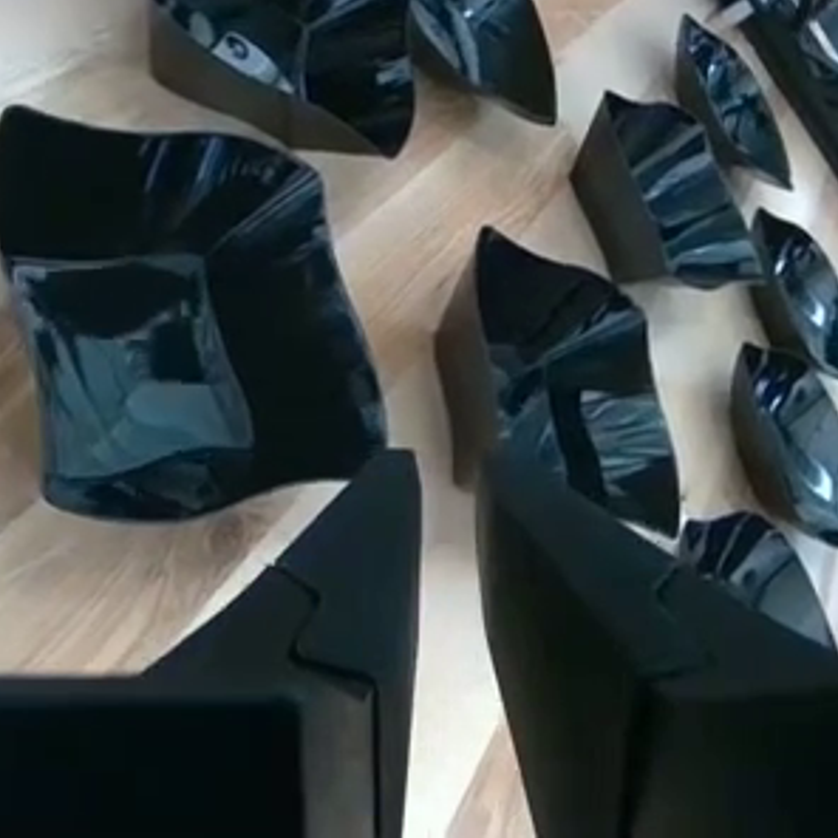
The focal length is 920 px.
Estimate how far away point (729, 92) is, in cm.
49.5
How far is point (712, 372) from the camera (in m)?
0.404
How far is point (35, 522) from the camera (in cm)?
18.9
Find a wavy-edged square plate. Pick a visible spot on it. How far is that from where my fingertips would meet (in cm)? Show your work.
Where the fingertips would meet: pixel (454, 498), depth ~ 11.0 cm
Wavy-edged square plate: pixel (171, 329), depth ~ 22.6 cm
Forward = object depth - fingertip depth = 22.6 - 11.0 = 11.6 cm
Right of the fingertips ~ -5.9 cm
Down from the fingertips ~ -2.1 cm
Distance = sqrt(forward**2 + right**2 + down**2) = sqrt(11.6**2 + (-5.9)**2 + (-2.1)**2) = 13.2 cm
